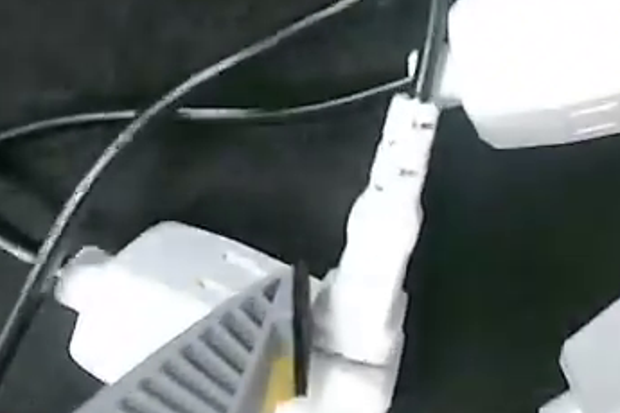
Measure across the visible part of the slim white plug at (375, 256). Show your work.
Real size ≈ 3.9 cm
Endpoints: (353, 359), (410, 98)
Size in pixels = √((410 − 353)² + (359 − 98)²) = 267 px
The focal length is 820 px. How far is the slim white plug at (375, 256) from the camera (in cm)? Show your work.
Depth = focal length × real size ÷ size in pixels = 820 × 3.9 ÷ 267 = 12.0 cm
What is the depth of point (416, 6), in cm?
13.7
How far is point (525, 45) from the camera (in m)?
0.112
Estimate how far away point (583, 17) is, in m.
0.110
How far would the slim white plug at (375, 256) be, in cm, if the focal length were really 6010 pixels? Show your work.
Depth = focal length × real size ÷ size in pixels = 6010 × 3.9 ÷ 267 = 87.8 cm
